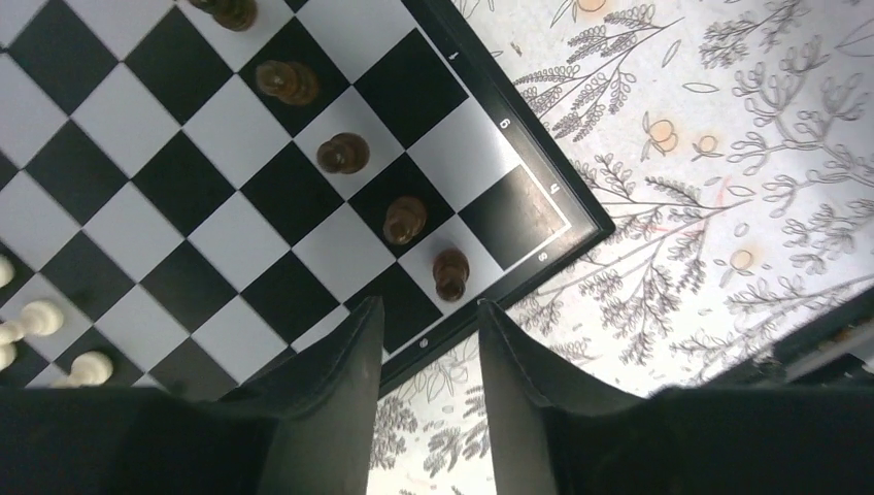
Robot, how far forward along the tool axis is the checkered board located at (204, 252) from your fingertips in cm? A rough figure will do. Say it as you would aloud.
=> Four centimetres.
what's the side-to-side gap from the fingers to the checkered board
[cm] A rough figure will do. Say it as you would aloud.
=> Left: ten centimetres.
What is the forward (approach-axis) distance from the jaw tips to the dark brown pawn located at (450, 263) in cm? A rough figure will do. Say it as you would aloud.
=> Three centimetres.
